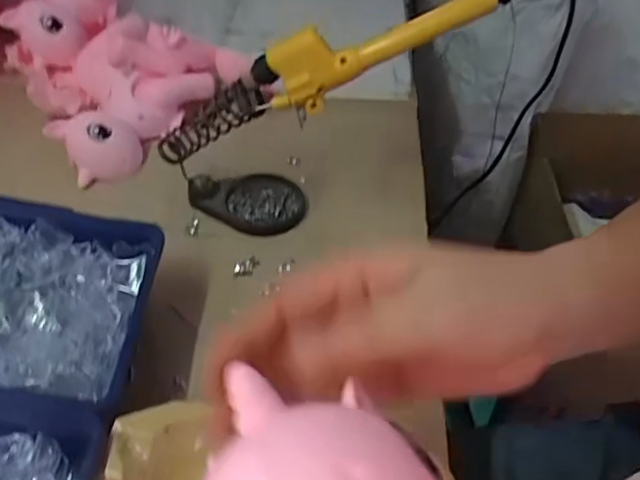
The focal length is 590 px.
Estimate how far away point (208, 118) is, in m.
0.43
